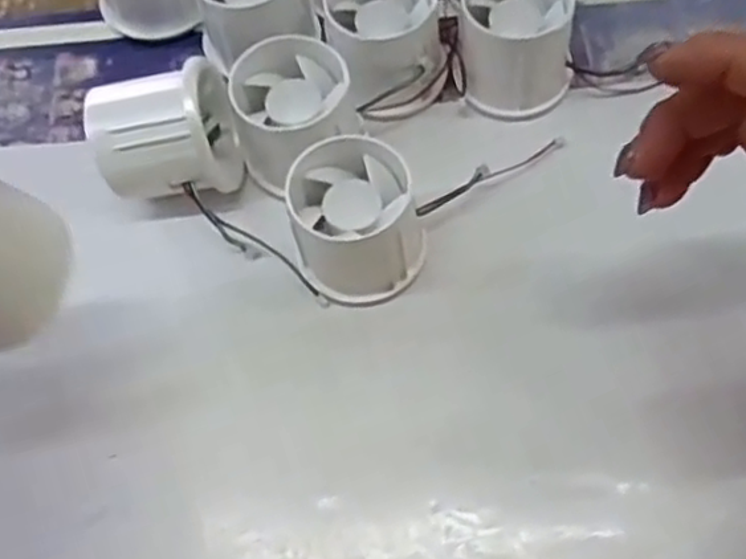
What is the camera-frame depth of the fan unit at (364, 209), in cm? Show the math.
Opposite edges: (355, 134), (355, 305)
True size across the line of sight ≈ 7.4 cm
Size in pixels = 305 − 134 = 171 px
Focal length ≈ 830 px
Depth = focal length × true size / size in pixels = 830 × 7.4 / 171 = 35.9 cm
